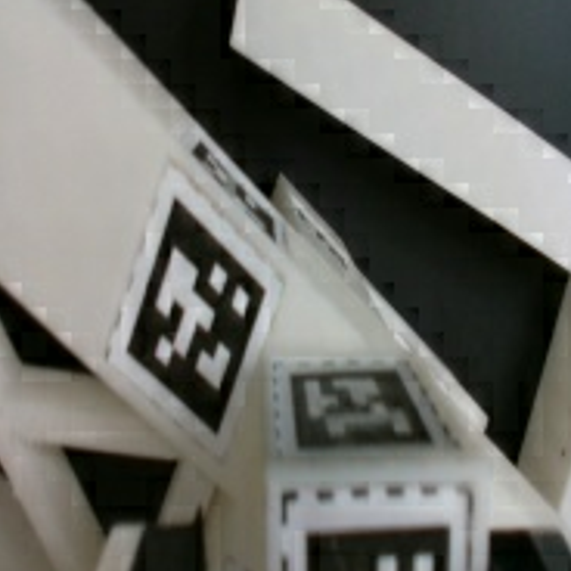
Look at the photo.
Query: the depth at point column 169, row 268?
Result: 97 mm
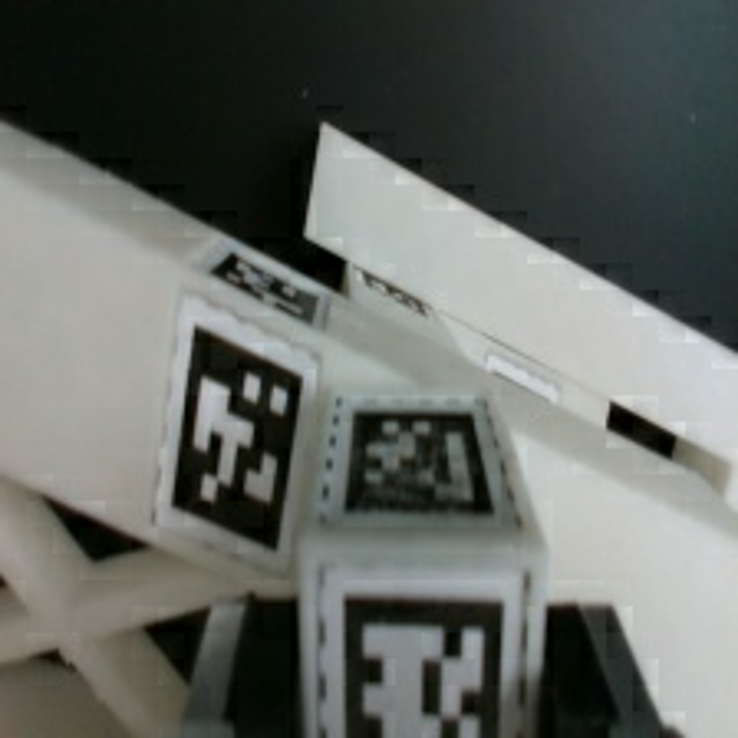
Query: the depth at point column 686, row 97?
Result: 189 mm
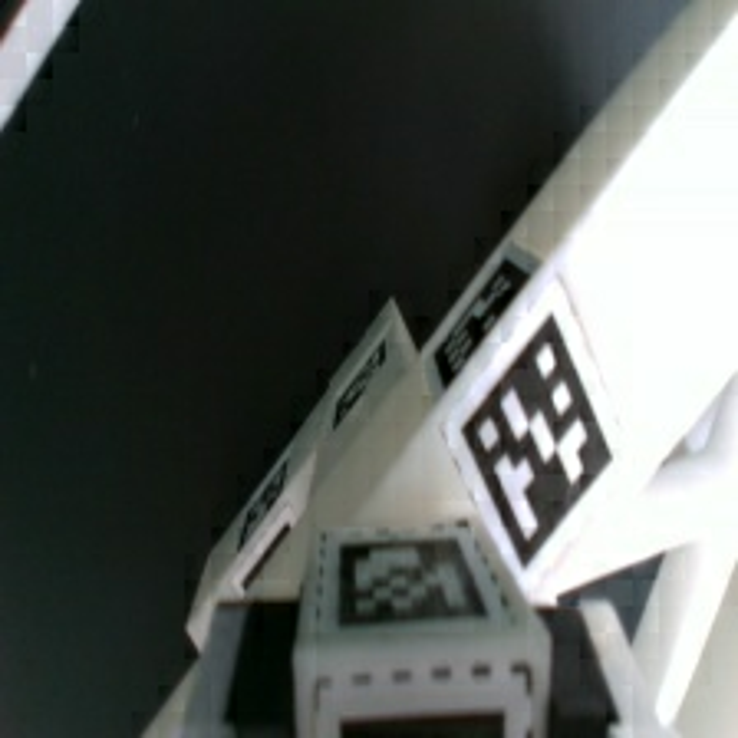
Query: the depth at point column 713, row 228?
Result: 87 mm
